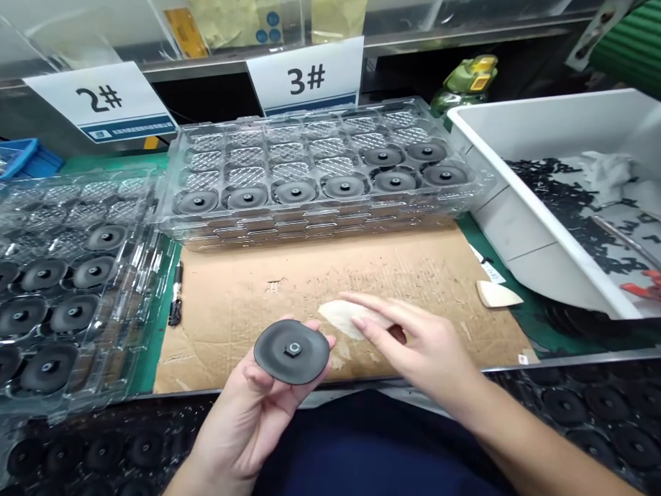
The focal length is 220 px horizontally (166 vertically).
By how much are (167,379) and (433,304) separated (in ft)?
1.30

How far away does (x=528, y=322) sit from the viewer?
352 millimetres

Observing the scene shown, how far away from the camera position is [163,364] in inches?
10.95

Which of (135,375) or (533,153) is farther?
(533,153)

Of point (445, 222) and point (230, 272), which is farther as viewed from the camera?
point (445, 222)

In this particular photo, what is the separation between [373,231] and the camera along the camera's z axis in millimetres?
413

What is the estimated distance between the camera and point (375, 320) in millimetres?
200

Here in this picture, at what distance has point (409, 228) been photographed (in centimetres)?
42.3

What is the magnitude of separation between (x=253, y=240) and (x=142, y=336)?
0.25 meters

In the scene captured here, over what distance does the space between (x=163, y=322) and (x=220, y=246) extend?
182 mm

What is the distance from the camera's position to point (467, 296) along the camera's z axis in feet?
1.18

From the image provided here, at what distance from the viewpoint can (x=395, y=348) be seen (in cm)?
17.6

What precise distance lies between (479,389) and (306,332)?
129mm

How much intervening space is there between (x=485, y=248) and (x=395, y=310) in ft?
1.01

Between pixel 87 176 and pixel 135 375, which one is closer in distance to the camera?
pixel 135 375

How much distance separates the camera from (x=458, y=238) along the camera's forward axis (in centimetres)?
41.8

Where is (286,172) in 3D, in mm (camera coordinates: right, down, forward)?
(-79, -175, 385)

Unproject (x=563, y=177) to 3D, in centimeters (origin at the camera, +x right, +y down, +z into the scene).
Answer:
(44.0, -17.8, 49.0)

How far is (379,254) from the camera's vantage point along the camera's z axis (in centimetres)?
39.1

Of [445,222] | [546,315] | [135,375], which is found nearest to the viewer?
[135,375]

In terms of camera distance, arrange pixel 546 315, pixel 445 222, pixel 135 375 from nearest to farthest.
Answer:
pixel 135 375 < pixel 546 315 < pixel 445 222

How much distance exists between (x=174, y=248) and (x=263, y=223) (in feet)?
0.64

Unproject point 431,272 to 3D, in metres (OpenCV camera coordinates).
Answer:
(0.156, 0.051, 0.376)
